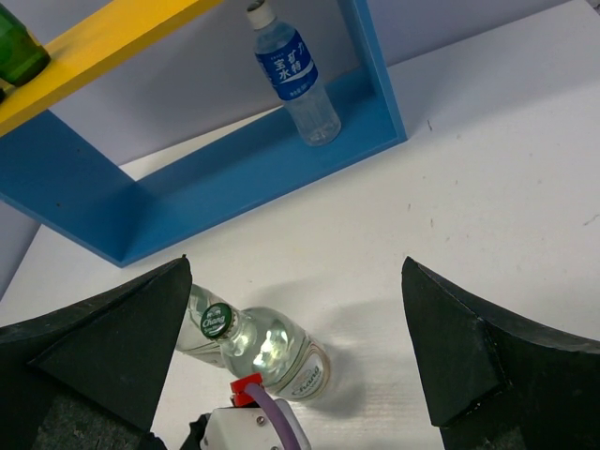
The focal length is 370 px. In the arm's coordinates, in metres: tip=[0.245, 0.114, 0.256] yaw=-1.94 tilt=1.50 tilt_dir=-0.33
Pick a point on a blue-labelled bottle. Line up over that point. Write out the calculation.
Blue-labelled bottle: at (295, 81)
Going straight down, the gripper lands at: (422, 389)
Offset right in the image ≈ -0.076 m
Offset up in the image ≈ 0.349 m
Image right, in the arm's axes = (cos(yaw), sin(yaw)) = (cos(-1.94), sin(-1.94)) = (-0.361, -0.933)
Image up, in the arm's axes = (-sin(yaw), cos(yaw)) = (0.933, -0.361)
Move = offset right × image right + offset up × image up = -0.076 × (-0.361, -0.933) + 0.349 × (0.933, -0.361) = (0.353, -0.055) m
New position = tip + move = (0.245, 0.114) + (0.353, -0.055) = (0.598, 0.059) m
Length of the move = √(0.353² + (-0.055)²) = 0.357 m
Lined up before the move (within 0.02 m)? 0.357 ≥ 0.02, so no
